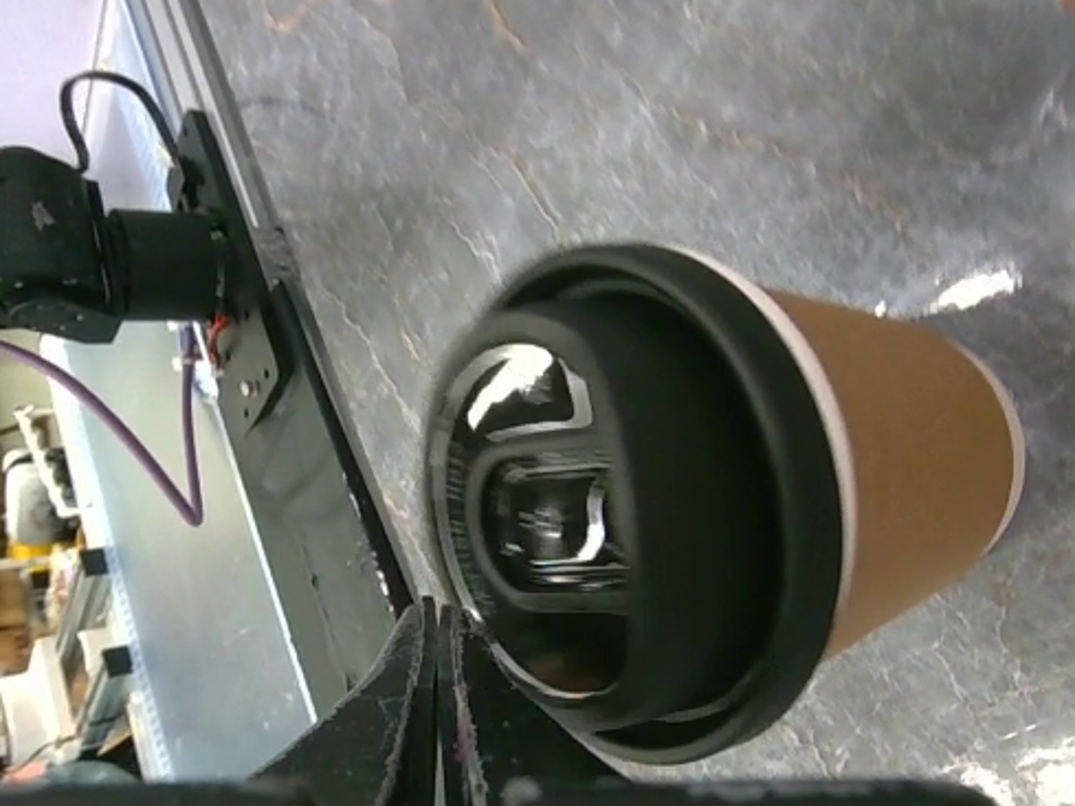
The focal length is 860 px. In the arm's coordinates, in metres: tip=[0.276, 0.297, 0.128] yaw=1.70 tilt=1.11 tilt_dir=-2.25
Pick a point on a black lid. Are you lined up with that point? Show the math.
Black lid: at (634, 475)
Spot straight below the gripper: (825, 544)
Error right in the picture ~ 0.039 m (measured in the arm's xy plane; from this camera angle, the point appears left of the landing spot)
Error up in the picture ~ 0.030 m
Picture right, in the arm's axes = (cos(yaw), sin(yaw)) = (cos(1.70), sin(1.70)) = (-0.129, 0.992)
Picture up, in the arm's axes = (-sin(yaw), cos(yaw)) = (-0.992, -0.129)
Move = error right * picture right + error up * picture up = 0.039 * (-0.129, 0.992) + 0.030 * (-0.992, -0.129) = (-0.035, 0.035) m
Goal = tip + move = (0.276, 0.297) + (-0.035, 0.035) = (0.241, 0.332) m
Length of the move = sqrt((-0.035)**2 + 0.035**2) = 0.049 m
Lined up (within 0.02 m)? 0.049 >= 0.02, so no
